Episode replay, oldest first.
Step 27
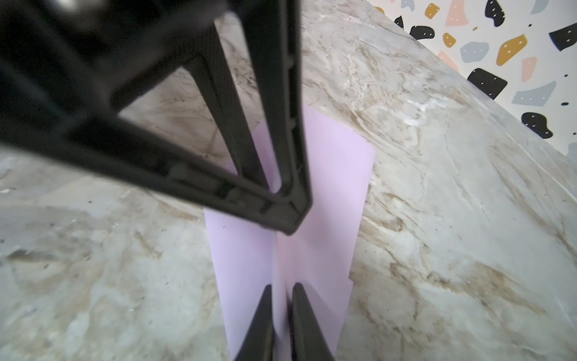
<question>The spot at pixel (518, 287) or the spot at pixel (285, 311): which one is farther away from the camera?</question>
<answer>My answer is the spot at pixel (518, 287).</answer>
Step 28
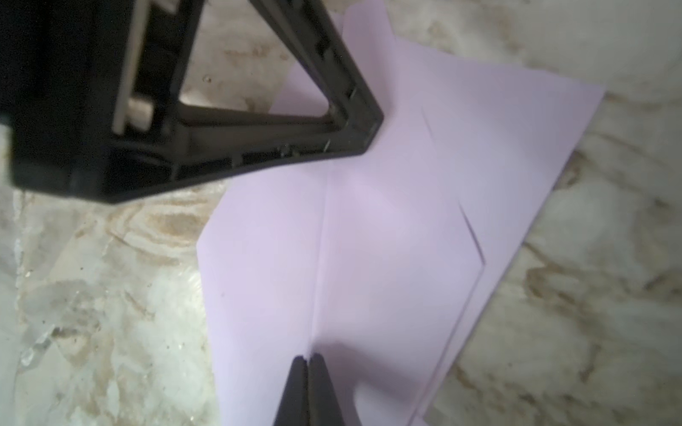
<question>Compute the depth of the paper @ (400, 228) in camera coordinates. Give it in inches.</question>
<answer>3.9 inches, roughly.</answer>
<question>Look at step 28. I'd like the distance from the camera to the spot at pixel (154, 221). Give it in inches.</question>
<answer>Approximately 4.5 inches.</answer>
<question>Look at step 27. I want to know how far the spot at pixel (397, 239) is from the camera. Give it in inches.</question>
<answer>Looks like 5.7 inches.</answer>
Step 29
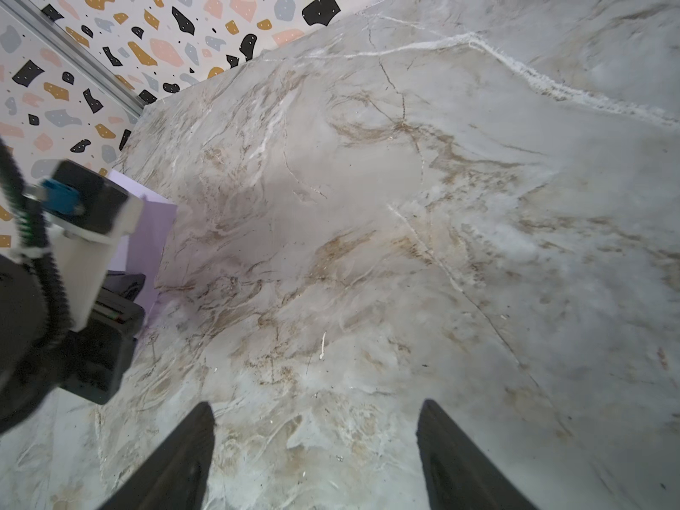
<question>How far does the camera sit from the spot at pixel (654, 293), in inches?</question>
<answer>About 6.1 inches.</answer>
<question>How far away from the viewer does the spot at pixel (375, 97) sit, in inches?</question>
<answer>I'd estimate 11.7 inches.</answer>
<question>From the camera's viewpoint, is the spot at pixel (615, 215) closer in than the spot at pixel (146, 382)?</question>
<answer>yes</answer>
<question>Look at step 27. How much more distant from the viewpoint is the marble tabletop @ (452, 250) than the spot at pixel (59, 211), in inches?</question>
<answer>Estimated 2.1 inches.</answer>
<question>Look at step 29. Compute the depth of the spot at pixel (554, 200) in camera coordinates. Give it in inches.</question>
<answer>Approximately 7.5 inches.</answer>
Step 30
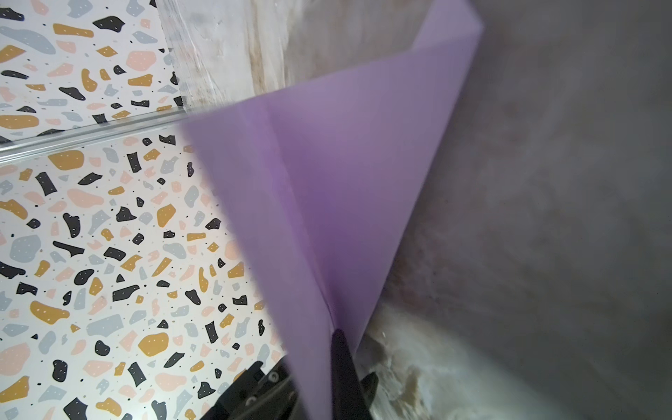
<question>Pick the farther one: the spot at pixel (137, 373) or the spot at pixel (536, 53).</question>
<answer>The spot at pixel (137, 373) is the more distant one.</answer>
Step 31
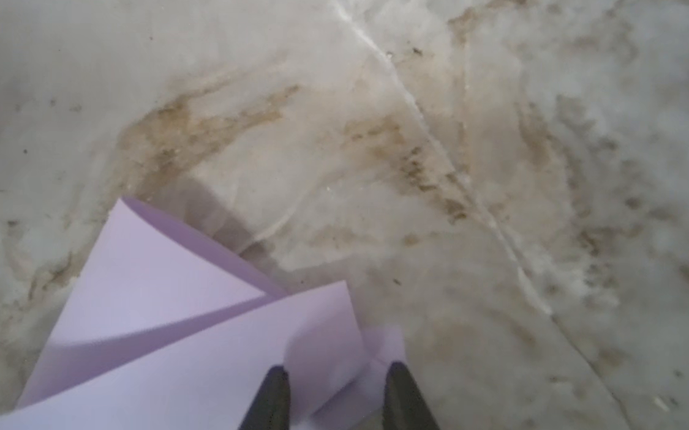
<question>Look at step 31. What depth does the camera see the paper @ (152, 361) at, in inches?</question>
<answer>Roughly 4.2 inches.</answer>
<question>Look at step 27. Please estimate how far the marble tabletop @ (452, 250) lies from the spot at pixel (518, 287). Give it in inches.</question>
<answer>Approximately 2.2 inches.</answer>
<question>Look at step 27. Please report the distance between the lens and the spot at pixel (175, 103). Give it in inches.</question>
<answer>Roughly 5.9 inches from the viewpoint.</answer>
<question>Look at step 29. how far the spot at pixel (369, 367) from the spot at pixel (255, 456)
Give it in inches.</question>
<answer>Around 4.2 inches.</answer>
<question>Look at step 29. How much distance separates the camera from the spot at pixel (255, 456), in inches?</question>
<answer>That's 8.1 inches.</answer>
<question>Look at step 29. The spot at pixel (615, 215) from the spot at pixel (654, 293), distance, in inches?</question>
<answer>Roughly 1.7 inches in a straight line.</answer>
